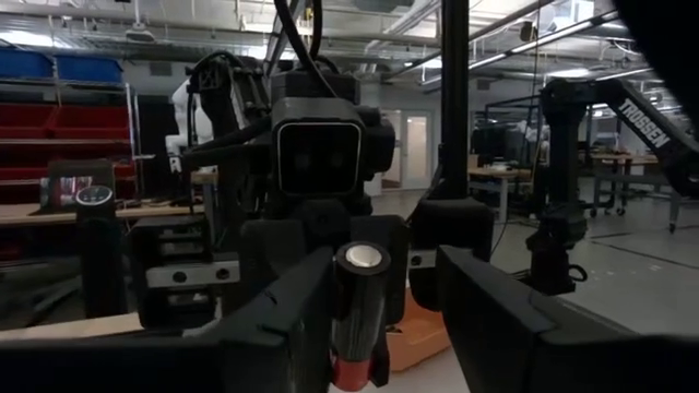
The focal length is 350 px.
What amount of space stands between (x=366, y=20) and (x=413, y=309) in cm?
504.6

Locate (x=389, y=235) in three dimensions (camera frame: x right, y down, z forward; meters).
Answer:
(0.019, 0.018, 0.183)

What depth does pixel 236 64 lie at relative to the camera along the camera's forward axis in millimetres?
410

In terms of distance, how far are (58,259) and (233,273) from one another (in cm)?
338.1

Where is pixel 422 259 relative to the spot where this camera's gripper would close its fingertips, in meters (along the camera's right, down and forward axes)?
(0.028, 0.013, 0.083)

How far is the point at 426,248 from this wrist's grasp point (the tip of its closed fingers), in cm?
9.2

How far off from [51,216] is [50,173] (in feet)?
1.809

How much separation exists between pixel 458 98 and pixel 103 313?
1.516 meters

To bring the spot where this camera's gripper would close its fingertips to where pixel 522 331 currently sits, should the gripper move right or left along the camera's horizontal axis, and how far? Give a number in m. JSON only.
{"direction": "right", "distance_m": 0.020}

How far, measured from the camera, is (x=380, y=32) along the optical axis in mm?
4937

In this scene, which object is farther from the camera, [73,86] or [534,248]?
[73,86]

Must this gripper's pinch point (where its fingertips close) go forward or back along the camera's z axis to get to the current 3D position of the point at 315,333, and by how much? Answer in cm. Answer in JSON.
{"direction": "back", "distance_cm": 3.1}

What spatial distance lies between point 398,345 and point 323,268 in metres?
0.393

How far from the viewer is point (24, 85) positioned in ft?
10.911

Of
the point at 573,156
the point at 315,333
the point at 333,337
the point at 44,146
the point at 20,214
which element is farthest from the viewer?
the point at 44,146

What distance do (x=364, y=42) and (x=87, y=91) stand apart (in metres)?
3.495

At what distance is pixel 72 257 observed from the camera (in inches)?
107.02

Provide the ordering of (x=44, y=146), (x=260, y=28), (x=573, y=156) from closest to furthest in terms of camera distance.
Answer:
(x=573, y=156) → (x=44, y=146) → (x=260, y=28)

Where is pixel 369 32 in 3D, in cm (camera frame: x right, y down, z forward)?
(24.7, -234.2, 491.4)

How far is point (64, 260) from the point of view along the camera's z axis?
8.906 feet

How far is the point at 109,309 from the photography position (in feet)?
4.494

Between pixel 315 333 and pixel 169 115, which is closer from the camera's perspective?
pixel 315 333

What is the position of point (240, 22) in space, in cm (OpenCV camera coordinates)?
(-147.2, -235.2, 465.0)

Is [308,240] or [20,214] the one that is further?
[20,214]

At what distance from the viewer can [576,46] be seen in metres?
4.951

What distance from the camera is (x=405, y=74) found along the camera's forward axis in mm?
5513

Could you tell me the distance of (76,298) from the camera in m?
2.700
